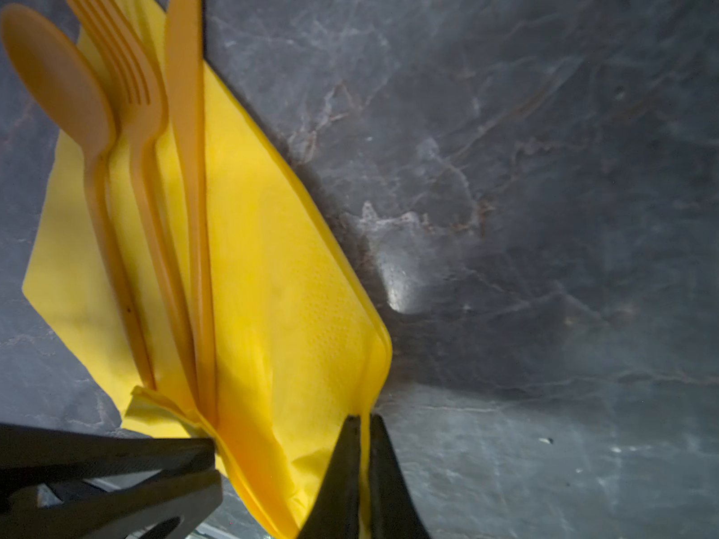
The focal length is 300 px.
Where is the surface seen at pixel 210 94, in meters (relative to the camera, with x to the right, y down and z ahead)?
(-0.049, -0.054, 0.098)

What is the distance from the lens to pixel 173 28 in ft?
0.310

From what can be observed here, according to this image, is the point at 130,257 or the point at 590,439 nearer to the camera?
the point at 590,439

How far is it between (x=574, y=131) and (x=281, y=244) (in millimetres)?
87

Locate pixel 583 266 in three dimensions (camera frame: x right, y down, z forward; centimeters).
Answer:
(5.9, -0.1, 7.9)

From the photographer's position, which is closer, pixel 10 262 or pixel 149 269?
pixel 149 269

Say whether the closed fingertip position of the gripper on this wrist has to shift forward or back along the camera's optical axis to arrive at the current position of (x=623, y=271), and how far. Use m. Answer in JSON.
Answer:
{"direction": "back", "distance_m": 0.019}

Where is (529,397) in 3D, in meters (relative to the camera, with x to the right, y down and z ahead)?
(0.054, 0.038, 0.098)

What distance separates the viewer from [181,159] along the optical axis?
4.26 inches

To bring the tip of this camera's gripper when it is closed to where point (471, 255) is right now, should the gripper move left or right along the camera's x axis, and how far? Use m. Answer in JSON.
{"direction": "right", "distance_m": 0.033}

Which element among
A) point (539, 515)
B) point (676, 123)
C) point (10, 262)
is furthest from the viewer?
point (10, 262)

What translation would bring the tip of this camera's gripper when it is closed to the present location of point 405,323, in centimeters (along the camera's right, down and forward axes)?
(1.6, -3.0, 0.9)

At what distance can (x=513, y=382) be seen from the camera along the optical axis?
3.85 inches

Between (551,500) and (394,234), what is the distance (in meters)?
0.104

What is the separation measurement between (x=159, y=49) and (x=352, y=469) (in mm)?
133

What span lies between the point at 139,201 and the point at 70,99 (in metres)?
0.040

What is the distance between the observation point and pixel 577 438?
0.097m

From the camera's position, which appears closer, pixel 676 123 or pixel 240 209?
pixel 676 123

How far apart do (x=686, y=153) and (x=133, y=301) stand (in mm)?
209

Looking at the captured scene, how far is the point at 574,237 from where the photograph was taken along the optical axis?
7.8cm

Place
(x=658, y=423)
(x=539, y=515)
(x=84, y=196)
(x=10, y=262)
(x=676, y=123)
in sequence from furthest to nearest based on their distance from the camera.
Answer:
(x=10, y=262) > (x=84, y=196) > (x=539, y=515) > (x=658, y=423) > (x=676, y=123)

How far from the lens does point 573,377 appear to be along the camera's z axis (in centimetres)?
9.0

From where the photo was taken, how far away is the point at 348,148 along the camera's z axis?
91mm

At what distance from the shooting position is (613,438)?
0.092 meters

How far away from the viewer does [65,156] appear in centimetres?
13.7

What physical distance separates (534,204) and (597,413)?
6.3 centimetres

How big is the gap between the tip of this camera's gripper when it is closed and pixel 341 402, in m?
0.013
